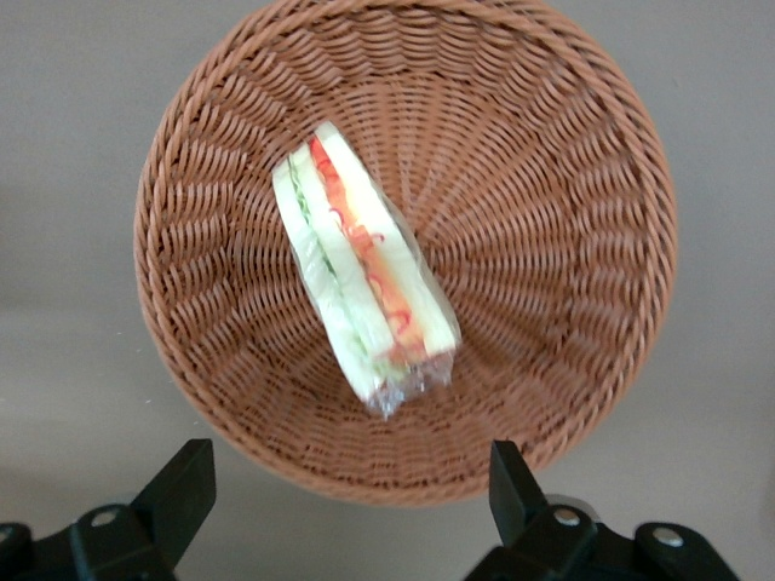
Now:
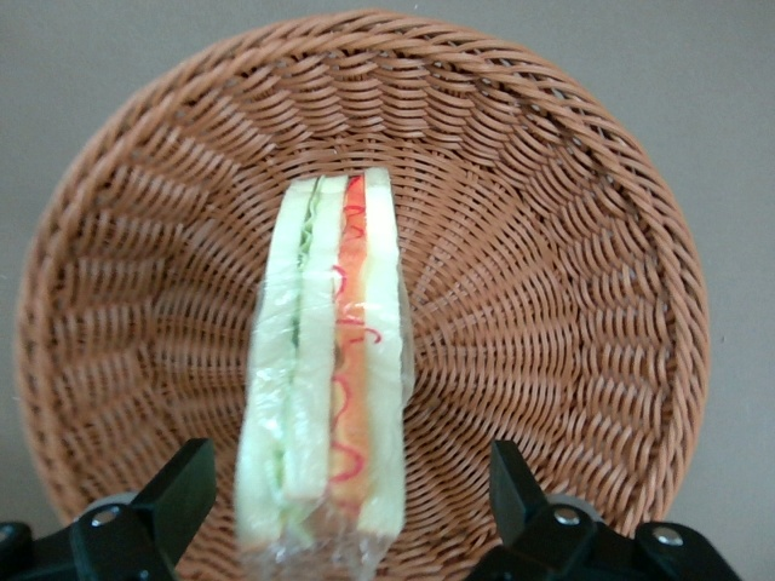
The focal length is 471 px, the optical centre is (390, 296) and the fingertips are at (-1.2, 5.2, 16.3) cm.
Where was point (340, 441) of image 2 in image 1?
[389, 311]
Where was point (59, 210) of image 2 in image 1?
[143, 235]
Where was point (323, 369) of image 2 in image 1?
[355, 274]
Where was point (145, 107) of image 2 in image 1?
[166, 137]
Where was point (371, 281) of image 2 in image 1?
[357, 204]
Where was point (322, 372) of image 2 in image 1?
[355, 276]
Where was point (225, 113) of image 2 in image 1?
[219, 117]
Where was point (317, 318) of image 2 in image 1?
[337, 248]
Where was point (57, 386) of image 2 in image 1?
[190, 356]
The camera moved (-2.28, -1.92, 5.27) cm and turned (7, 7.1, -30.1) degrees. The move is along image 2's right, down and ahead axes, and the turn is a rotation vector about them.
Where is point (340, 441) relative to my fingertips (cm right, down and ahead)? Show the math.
In image 1: (389, 311)
Lens distortion: small
Without the rotation = (389, 311) rotated by (-7, -7.1, 30.1) degrees = (310, 349)
Parallax in y = 349 - 441 = -92 px
Pixels from centre = 349 - 296 = 53 px
Depth = (focal length · move down - pixels from centre · move ahead) / parallax = (471 · (-1.92) - 53 · 5.27) / (-92) = (-904.32 - 279.31) / (-92) = -1183.63 / (-92) = 12.9 cm
Right of the camera = (x - centre x) · depth / focal length = (340 - 390) · 12.9 / 471 = -1.4 cm
Down from the camera = (y - centre y) · depth / focal length = (441 - 296) · 12.9 / 471 = 4.0 cm
From the fingertips = (right, down, depth) - fingertips = (-1.4, 4.0, 12.9) - (-1.2, 5.2, 16.3) = (-0.2, -1.2, -3.4) cm
Is that point where the fingertips would close? no
